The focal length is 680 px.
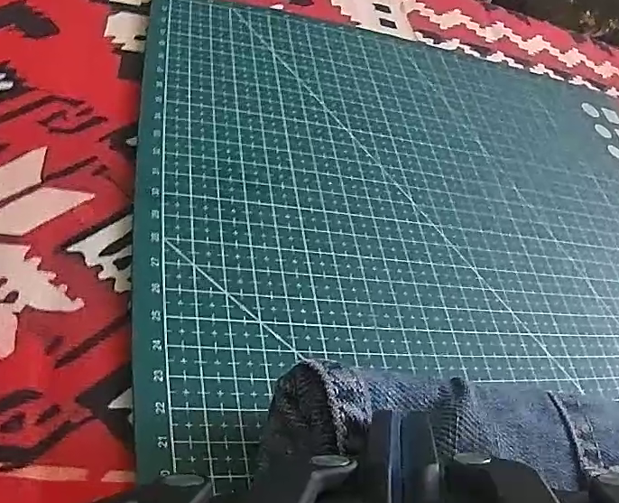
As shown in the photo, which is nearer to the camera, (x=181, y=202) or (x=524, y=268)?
(x=181, y=202)

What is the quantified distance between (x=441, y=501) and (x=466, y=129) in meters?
0.253

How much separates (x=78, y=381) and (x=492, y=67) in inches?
11.83

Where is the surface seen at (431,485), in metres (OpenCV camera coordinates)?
(0.020, 0.039, 0.105)

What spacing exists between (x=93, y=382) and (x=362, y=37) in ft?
0.793

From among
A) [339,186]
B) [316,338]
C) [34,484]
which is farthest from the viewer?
[339,186]

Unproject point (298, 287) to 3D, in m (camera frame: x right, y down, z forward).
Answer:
(-0.004, 0.012, 0.225)

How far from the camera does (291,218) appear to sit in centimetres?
24.5

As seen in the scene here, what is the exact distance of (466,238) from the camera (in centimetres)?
27.1

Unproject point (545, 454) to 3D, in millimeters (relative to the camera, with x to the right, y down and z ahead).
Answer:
(66, 57, 175)

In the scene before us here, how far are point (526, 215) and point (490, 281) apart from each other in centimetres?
5.3

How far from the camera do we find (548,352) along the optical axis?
243 millimetres

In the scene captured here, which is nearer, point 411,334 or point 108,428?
point 108,428

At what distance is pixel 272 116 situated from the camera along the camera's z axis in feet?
0.914

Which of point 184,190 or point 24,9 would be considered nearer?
point 184,190

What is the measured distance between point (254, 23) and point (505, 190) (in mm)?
148

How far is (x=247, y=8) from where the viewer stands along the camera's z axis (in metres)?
0.328

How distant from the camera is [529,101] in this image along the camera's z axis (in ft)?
1.200

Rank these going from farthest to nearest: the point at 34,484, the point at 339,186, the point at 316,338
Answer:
1. the point at 339,186
2. the point at 316,338
3. the point at 34,484

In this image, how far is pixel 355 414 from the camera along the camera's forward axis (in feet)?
0.512

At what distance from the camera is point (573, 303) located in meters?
0.267

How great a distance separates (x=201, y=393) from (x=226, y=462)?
0.072 feet

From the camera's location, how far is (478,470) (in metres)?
0.101
